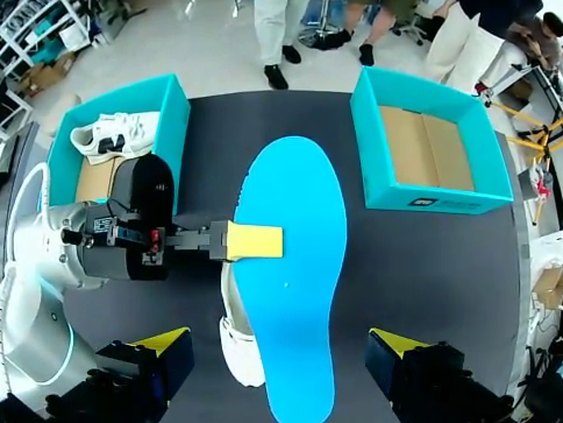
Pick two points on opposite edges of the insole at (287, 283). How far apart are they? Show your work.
Physical size ≈ 7.2 cm
Opposite edges: (237, 283), (336, 283)
Size in the image = 336 - 237 = 99 px
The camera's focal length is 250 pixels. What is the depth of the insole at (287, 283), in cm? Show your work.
Depth = focal length · physical size / size in the image = 250 · 7.2 / 99 = 18.2 cm
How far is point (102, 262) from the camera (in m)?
0.159
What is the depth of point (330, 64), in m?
1.457
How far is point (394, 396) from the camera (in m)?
0.078
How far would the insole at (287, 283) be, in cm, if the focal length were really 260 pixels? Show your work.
Depth = focal length · physical size / size in the image = 260 · 7.2 / 99 = 18.9 cm
